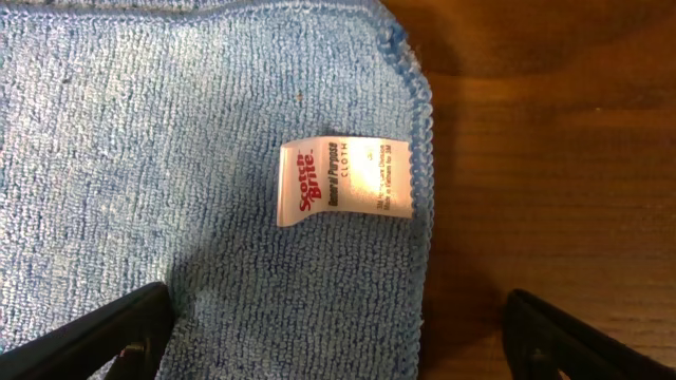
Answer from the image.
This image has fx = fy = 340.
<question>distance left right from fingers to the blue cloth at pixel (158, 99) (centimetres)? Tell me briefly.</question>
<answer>Probably 5.2 cm to the left.</answer>
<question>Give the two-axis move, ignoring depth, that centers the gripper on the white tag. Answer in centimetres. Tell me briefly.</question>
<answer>It needs 0.2 cm to the right and 3.8 cm up.</answer>
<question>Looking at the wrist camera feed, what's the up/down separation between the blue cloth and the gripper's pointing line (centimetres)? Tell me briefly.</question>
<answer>Moving 5.3 cm up aligns it.</answer>
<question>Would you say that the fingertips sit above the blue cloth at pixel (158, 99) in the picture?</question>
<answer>No.</answer>
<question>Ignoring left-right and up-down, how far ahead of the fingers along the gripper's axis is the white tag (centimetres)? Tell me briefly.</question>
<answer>Approx. 1.0 cm.</answer>
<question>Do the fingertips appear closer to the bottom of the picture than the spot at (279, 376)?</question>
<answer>No.</answer>
